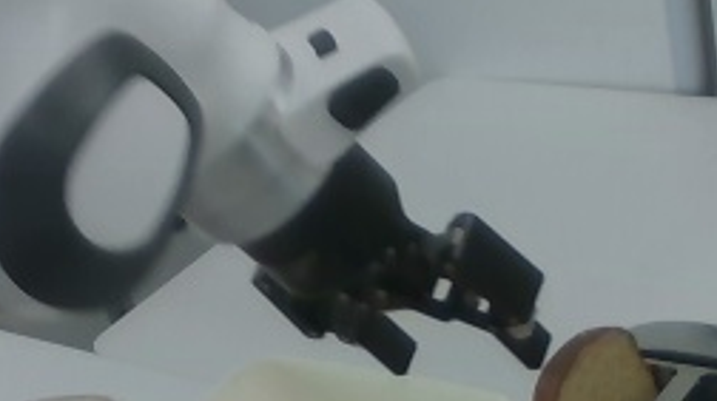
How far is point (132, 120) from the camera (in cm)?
67.0
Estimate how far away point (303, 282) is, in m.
0.812
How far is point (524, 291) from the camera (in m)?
0.830
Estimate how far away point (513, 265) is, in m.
0.825
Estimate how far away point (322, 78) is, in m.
0.748
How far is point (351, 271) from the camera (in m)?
0.805
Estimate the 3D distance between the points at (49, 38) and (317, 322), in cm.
28.0
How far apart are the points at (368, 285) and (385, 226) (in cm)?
5.2
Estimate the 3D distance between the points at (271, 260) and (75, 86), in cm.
16.2
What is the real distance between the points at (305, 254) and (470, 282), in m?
0.080
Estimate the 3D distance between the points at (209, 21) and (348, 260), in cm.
13.7
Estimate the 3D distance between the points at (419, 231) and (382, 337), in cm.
11.3
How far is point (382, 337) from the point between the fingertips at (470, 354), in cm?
4.9
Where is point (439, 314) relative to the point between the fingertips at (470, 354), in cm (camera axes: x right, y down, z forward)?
-1.9, -1.7, -7.0
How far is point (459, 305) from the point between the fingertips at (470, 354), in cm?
7.6
